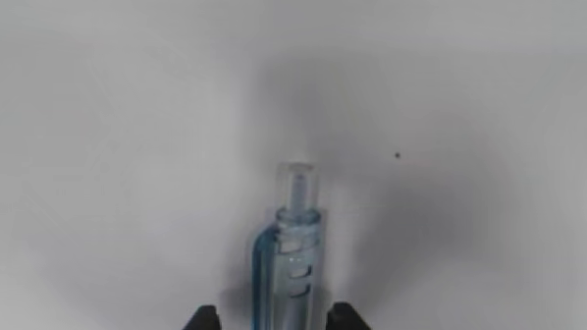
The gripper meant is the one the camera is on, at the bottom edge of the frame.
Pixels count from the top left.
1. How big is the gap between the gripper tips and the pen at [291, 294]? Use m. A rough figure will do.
0.01 m.
